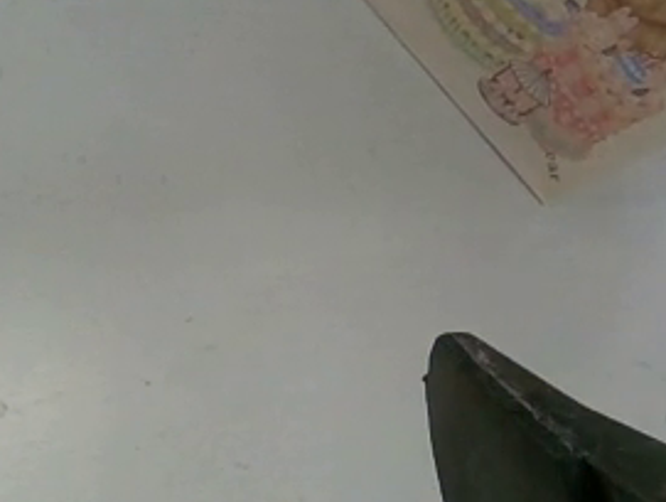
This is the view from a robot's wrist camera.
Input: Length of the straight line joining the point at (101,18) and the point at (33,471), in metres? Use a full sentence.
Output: The distance separating the point at (101,18) and the point at (33,471) is roughly 0.222m.
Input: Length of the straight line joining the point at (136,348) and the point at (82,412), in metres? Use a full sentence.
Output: The distance separating the point at (136,348) and the point at (82,412) is roughly 0.039m.
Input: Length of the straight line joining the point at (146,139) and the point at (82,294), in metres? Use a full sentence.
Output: The distance separating the point at (146,139) and the point at (82,294) is roughly 0.089m.
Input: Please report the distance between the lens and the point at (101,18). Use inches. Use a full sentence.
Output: Looking through the camera, the point at (101,18) is about 18.1in away.
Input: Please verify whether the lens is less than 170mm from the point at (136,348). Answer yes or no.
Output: No
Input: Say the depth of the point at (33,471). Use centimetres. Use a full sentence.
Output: The point at (33,471) has a depth from the camera of 36.0cm.
